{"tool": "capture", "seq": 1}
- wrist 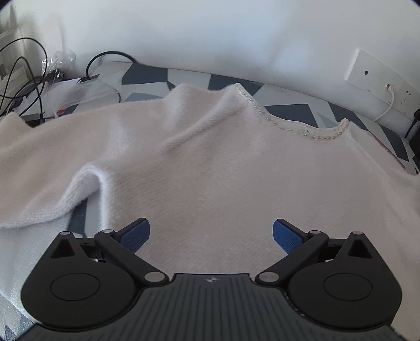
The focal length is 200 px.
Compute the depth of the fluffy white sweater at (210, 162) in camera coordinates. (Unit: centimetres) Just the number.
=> 22.3
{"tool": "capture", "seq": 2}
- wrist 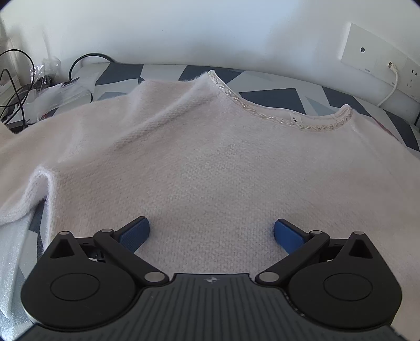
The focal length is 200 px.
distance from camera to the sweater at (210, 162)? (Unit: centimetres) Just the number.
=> 18.9
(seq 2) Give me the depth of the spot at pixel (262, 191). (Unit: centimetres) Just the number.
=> 17.4
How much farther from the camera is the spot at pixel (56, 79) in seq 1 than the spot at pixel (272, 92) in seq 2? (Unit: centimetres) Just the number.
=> 5.6
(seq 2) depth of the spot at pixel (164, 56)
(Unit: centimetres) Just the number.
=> 33.4
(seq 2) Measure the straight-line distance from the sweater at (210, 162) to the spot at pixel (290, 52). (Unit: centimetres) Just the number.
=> 27.9
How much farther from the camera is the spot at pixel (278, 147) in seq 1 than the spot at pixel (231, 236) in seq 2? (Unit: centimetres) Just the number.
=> 10.4
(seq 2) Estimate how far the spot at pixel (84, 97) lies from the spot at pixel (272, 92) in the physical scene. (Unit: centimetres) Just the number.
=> 32.9
